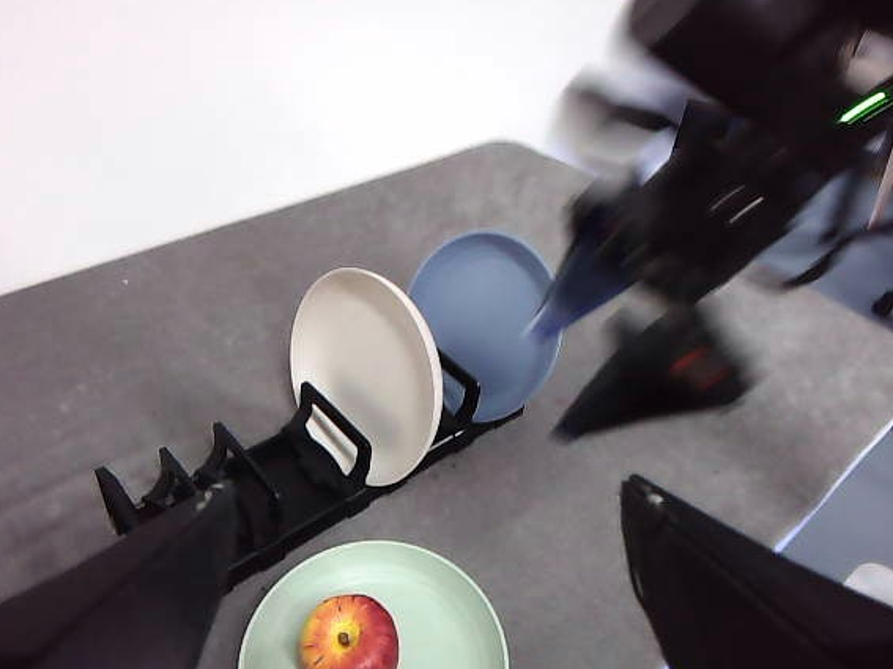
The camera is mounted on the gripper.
Question: How much approach distance remains between the fingertips and the apple at (x=348, y=644)?
Answer: Approx. 28.4 centimetres.

Question: How far is the apple at (x=348, y=644) laterally from where the fingertips are?
Answer: 5.6 centimetres to the left, more or less.

Question: Given the wrist camera frame, should the end effector be moved up or down to point directly at the apple at (x=348, y=644)?
Answer: That's a move down.

